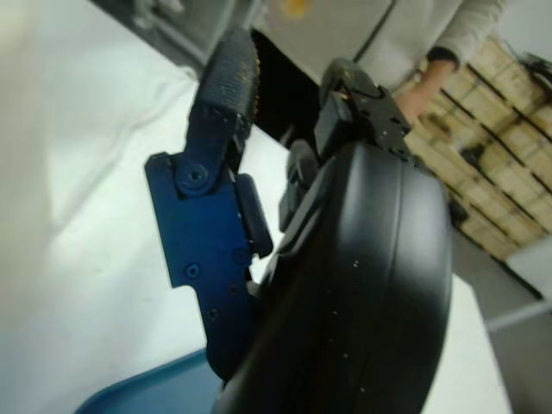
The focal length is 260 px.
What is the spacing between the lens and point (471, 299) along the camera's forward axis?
44.7 cm

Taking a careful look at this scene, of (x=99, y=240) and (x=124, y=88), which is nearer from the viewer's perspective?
(x=99, y=240)

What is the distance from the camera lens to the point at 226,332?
66mm

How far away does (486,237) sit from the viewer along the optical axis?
2.340 metres

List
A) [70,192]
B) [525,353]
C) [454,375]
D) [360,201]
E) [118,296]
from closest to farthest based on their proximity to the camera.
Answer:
[360,201], [118,296], [70,192], [454,375], [525,353]

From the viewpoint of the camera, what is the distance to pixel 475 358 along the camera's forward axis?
1.149ft

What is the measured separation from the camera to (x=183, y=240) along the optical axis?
0.068 metres

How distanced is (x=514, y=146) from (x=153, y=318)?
274.3cm

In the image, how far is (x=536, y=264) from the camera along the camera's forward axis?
226.1 centimetres

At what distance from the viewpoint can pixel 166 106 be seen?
36.5 centimetres

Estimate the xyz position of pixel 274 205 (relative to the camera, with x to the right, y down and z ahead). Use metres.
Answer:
(0.011, 0.005, 0.356)

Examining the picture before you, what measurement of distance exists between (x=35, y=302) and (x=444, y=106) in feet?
8.674

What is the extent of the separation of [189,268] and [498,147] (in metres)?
2.752

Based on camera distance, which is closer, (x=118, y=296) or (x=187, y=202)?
(x=187, y=202)

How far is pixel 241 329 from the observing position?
6.6cm

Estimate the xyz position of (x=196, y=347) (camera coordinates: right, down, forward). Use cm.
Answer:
(-5.5, 11.4, 20.3)

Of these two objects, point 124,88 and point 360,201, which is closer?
point 360,201

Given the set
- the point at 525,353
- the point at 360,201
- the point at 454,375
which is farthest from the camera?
the point at 525,353

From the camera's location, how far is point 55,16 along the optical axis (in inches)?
14.02

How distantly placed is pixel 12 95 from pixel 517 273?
11.266 ft

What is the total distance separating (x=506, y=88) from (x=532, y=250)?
1.439 m

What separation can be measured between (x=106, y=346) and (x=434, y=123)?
2.624 m

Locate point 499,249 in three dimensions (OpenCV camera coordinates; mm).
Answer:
(2142, 435, 2343)
